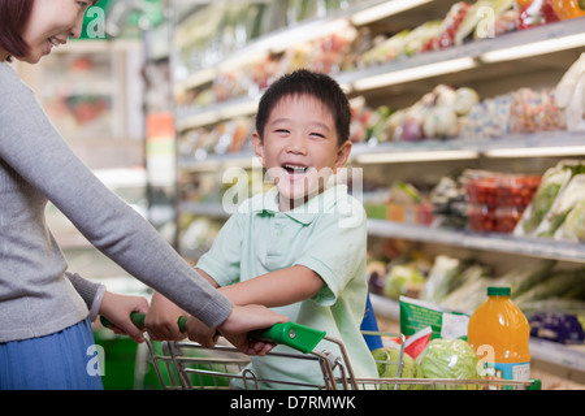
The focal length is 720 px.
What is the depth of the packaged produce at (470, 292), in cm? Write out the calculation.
Endpoints: (485, 268), (449, 309)
Physical size ≈ 24.3 cm
Apparent size = √((485 − 449)² + (309 − 268)²) = 55 px
Distance = focal length × physical size / apparent size = 720 × 24.3 / 55 = 318.1 cm
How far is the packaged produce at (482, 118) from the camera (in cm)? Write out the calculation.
Endpoints: (459, 120), (509, 120)
Physical size ≈ 19.6 cm
Apparent size = 509 − 459 = 50 px
Distance = focal length × physical size / apparent size = 720 × 19.6 / 50 = 282.2 cm
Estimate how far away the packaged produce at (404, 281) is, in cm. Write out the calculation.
Endpoints: (384, 282), (424, 281)
Physical size ≈ 19.9 cm
Apparent size = √((424 − 384)² + (282 − 281)²) = 40 px
Distance = focal length × physical size / apparent size = 720 × 19.9 / 40 = 358.2 cm
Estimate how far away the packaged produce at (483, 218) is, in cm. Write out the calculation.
Endpoints: (467, 217), (495, 217)
Physical size ≈ 11.1 cm
Apparent size = 495 − 467 = 28 px
Distance = focal length × physical size / apparent size = 720 × 11.1 / 28 = 285.4 cm
